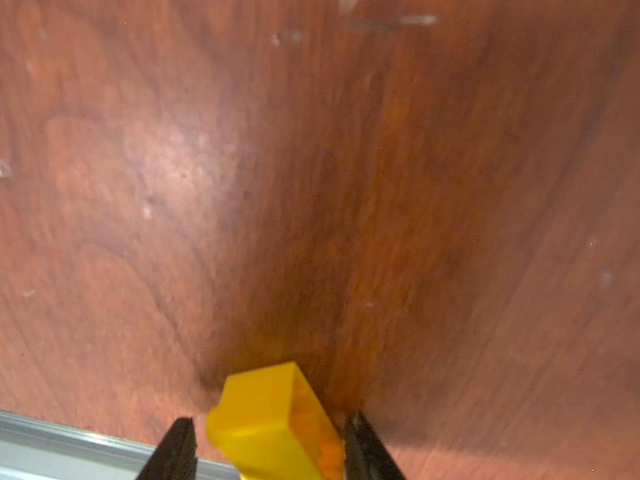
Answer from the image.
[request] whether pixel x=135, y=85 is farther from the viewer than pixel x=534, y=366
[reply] no
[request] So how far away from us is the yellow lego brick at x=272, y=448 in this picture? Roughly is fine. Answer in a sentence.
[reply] The yellow lego brick at x=272, y=448 sits 8 cm from the camera.
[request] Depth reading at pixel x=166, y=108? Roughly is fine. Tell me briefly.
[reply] The depth at pixel x=166, y=108 is 6 cm.
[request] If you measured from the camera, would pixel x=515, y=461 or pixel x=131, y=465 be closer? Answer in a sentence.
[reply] Checking pixel x=515, y=461 against pixel x=131, y=465, the one with less depth is pixel x=515, y=461.
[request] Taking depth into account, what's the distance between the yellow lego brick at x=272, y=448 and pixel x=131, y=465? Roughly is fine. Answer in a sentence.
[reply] The actual distance between the yellow lego brick at x=272, y=448 and pixel x=131, y=465 is close to 9 cm.
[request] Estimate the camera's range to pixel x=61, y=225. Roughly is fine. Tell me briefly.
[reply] Pixel x=61, y=225 sits 7 cm from the camera.
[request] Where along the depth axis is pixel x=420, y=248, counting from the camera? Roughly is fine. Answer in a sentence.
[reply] Seen from the camera, pixel x=420, y=248 lies at a depth of 7 cm.
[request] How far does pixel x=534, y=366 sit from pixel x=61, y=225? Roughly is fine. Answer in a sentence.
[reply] In the real scene, pixel x=61, y=225 and pixel x=534, y=366 are separated by 10 cm, point to point.
